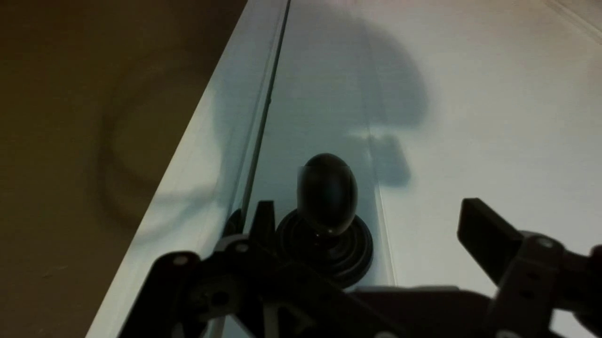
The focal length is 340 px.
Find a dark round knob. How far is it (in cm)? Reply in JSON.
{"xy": [327, 187], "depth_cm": 18.4}
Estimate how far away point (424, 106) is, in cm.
35.9
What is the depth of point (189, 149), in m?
0.298
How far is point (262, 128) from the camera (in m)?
0.322
